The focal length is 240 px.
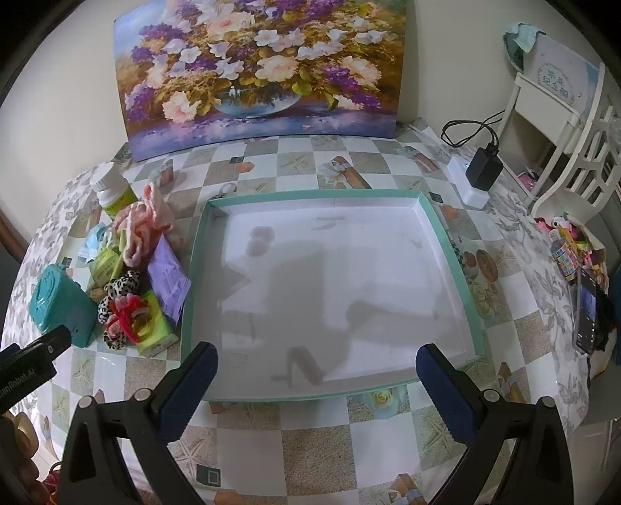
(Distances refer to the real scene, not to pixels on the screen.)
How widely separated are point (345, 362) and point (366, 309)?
0.195 ft

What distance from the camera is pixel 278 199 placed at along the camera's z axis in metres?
0.290

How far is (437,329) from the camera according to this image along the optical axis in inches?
9.03

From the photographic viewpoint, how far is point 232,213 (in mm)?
298

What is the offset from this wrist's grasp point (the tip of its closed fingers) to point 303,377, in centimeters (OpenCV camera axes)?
(-1.2, 6.0, 7.7)

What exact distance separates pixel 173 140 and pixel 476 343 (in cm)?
61.9

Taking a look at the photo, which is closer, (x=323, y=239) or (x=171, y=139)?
(x=323, y=239)

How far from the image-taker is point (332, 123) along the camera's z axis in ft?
1.332

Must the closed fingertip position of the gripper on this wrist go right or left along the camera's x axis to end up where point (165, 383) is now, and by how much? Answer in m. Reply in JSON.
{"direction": "left", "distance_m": 0.056}

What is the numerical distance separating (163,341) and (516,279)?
471mm

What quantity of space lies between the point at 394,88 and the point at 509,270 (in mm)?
396

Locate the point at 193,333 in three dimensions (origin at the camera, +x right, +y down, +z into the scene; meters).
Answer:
(-0.120, 0.059, 0.210)

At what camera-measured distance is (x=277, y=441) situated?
0.565 feet

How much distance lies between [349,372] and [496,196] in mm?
453

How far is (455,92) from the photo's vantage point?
1.256 feet

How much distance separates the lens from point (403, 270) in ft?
0.870

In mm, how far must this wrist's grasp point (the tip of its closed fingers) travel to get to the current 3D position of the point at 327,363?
97

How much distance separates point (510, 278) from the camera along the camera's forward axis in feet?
0.885

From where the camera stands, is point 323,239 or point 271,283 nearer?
point 271,283

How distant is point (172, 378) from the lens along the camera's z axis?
0.235 ft

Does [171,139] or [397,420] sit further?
[171,139]

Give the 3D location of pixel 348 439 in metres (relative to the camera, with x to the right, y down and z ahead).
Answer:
(0.031, 0.148, 0.175)

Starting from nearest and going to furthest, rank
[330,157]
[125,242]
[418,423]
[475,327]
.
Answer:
[418,423]
[475,327]
[125,242]
[330,157]

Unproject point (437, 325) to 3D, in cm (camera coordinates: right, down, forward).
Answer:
(13.4, 5.6, 23.2)

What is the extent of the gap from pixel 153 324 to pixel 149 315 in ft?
0.039

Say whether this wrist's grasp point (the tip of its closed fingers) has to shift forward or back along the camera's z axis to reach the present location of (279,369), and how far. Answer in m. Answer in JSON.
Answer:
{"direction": "forward", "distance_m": 0.080}

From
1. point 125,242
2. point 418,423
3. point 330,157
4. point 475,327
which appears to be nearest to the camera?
point 418,423
